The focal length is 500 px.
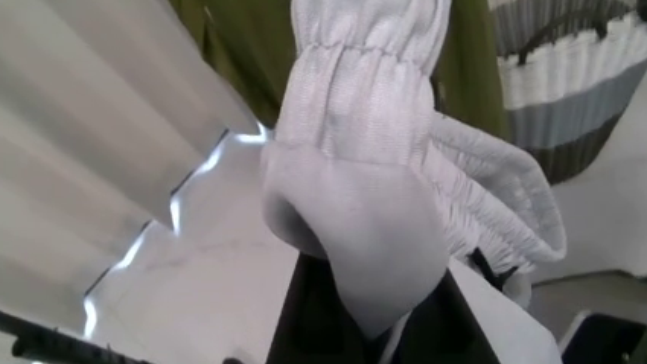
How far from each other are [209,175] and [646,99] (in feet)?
4.153

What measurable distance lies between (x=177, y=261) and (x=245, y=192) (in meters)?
0.297

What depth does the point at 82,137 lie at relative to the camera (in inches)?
50.82

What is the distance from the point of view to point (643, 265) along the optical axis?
1075 millimetres

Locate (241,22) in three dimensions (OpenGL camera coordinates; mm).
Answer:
(-119, 230, -727)

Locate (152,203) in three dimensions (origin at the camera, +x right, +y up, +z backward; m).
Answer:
(-0.524, -0.067, -1.508)

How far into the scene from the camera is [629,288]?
0.835 m

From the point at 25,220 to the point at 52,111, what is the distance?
30.8 cm

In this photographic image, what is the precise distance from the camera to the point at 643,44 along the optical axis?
2.979 feet

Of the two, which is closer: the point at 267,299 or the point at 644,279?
the point at 644,279

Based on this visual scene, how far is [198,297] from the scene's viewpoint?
4.625 feet

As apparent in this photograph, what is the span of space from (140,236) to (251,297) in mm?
478

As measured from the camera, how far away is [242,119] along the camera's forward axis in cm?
157.1

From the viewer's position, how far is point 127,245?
1.562 metres

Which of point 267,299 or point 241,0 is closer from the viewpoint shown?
point 241,0

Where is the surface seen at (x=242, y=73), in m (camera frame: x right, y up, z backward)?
(-0.132, 0.176, -0.818)

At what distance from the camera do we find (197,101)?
1508 mm

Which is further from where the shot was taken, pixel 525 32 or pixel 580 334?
pixel 525 32

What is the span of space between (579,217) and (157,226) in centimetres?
122.1

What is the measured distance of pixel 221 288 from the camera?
1400mm

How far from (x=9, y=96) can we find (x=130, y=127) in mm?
325

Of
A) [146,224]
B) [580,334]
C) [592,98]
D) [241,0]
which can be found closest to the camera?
[241,0]

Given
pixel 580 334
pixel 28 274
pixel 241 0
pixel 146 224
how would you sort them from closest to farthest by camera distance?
pixel 241 0 < pixel 580 334 < pixel 28 274 < pixel 146 224
